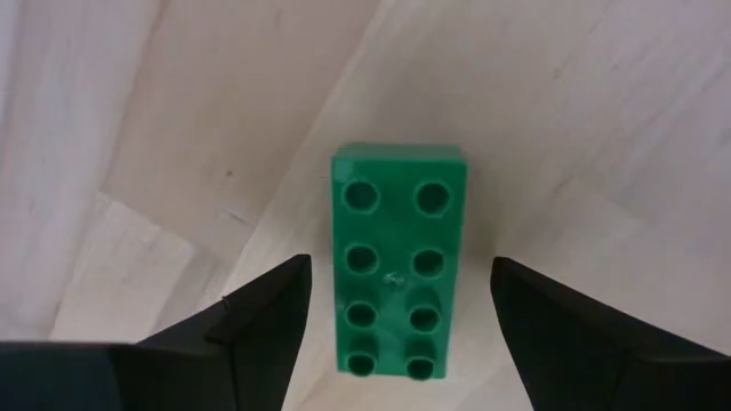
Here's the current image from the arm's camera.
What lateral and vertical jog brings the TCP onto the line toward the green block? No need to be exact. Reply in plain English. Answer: Pointing the fingers straight at the green block calls for a shift of 0.00 m left and 0.01 m up.
